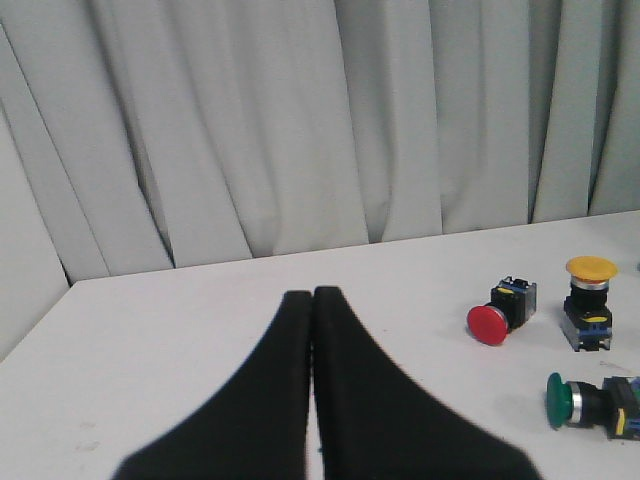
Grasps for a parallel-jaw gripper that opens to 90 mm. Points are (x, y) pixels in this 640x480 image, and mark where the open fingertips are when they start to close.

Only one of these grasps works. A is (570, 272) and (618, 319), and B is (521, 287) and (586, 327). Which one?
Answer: A

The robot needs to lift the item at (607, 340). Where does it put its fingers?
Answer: [[552, 289], [628, 299]]

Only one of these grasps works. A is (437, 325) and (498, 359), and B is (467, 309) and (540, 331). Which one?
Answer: B

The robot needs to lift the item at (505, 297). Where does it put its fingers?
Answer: [[484, 303], [531, 326]]

